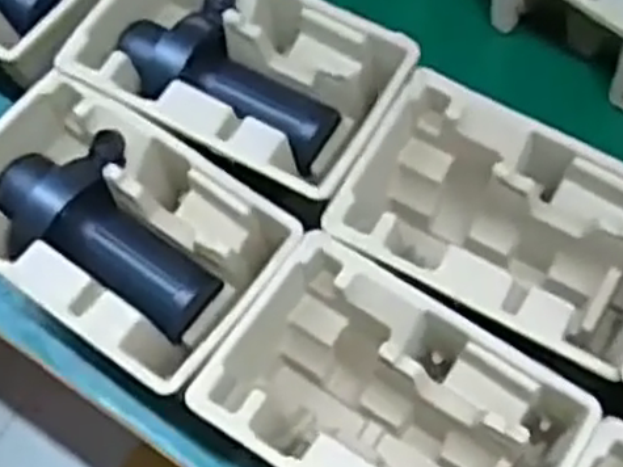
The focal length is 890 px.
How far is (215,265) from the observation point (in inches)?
24.33

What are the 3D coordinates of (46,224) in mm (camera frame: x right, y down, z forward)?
(-177, -4, 625)

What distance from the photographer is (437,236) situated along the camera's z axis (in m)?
0.687

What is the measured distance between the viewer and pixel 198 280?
0.633m

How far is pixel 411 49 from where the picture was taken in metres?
0.648

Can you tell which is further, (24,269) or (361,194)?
(361,194)

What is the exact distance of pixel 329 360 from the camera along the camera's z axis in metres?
0.641

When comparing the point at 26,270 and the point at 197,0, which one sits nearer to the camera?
the point at 26,270

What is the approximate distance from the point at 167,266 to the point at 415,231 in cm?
18.9

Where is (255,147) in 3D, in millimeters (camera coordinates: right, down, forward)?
(-37, -58, 626)

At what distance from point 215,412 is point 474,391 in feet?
0.544

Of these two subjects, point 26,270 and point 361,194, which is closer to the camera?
point 26,270

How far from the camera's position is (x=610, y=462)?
21.53 inches

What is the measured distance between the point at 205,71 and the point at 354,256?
20.2 centimetres

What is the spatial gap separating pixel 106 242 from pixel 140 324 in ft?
0.262

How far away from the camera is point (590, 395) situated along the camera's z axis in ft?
1.758

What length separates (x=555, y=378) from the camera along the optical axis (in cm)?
54.7

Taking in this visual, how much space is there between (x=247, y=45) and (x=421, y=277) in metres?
0.229

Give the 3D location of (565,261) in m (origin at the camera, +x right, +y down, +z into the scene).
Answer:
(0.190, 0.021, 0.650)

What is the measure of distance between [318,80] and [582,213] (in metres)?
0.213

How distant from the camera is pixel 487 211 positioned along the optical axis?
26.28 inches
